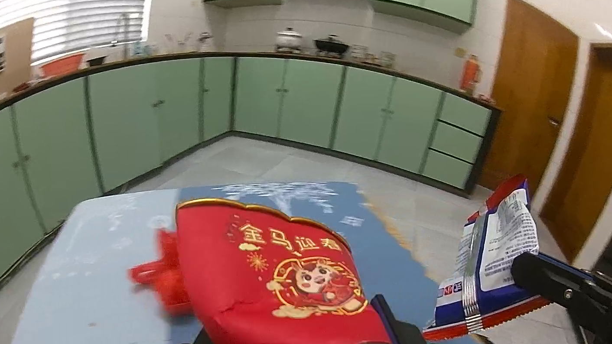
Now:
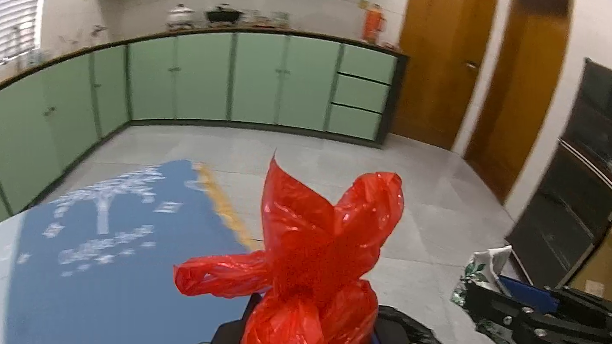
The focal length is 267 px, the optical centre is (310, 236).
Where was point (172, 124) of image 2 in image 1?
[274, 143]
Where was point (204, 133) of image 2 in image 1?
[306, 157]
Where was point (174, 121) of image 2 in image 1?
[276, 140]
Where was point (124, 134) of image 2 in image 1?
[225, 142]
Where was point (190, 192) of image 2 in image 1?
[364, 212]
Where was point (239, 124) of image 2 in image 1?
[340, 154]
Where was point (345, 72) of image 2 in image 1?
[444, 120]
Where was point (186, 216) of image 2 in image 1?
[369, 231]
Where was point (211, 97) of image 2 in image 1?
[316, 124]
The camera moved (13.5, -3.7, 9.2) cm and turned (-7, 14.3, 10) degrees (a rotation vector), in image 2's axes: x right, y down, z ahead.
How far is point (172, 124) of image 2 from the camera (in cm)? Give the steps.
Match in image 1: (274, 143)
Lens distortion: too large to triangulate
Estimated depth ≈ 181.8 cm
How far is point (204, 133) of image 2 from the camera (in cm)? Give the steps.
Match in image 1: (306, 157)
Lens distortion: too large to triangulate
Estimated depth ≈ 173.6 cm
